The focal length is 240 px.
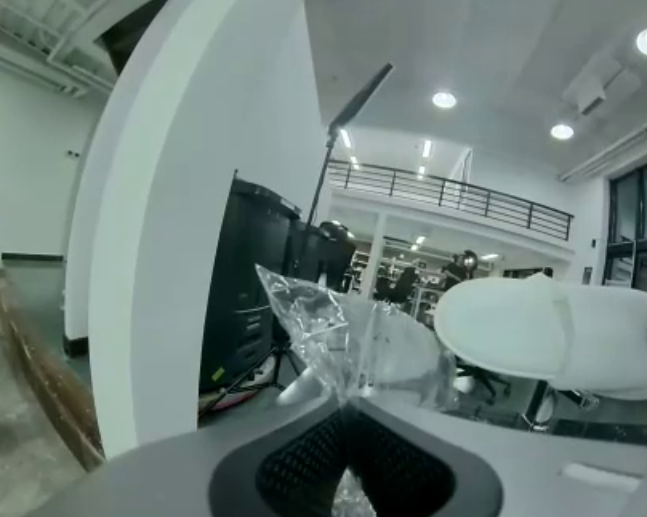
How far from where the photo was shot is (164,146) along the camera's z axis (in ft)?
1.385

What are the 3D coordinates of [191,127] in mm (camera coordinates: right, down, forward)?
(-290, -289, 470)

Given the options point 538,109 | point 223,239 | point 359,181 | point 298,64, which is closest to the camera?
point 223,239

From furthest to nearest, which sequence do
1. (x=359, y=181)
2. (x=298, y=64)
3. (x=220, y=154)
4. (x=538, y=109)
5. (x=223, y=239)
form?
(x=359, y=181) > (x=538, y=109) > (x=298, y=64) > (x=223, y=239) > (x=220, y=154)

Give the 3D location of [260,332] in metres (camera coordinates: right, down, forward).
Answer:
(-0.332, 0.378, 1.204)

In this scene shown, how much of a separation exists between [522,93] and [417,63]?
7.892ft

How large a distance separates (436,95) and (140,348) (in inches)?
244.77

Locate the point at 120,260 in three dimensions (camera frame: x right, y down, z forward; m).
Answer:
(-0.423, -0.003, 0.431)

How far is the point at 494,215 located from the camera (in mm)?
5457

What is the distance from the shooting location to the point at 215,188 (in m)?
0.588

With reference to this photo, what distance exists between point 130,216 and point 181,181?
130 millimetres

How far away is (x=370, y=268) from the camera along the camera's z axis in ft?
20.187

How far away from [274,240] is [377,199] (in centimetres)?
539.8

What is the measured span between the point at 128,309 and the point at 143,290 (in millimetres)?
49

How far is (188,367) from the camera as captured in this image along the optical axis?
1.928 ft

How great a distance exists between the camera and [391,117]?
20.292 feet

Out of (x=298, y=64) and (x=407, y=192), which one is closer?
(x=298, y=64)

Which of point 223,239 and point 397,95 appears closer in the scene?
point 223,239

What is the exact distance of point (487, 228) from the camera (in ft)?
17.585

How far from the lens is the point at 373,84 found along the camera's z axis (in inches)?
38.10

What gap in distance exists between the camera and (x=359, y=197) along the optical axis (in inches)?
248.18

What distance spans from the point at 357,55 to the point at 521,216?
5731mm

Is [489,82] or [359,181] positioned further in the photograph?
[359,181]
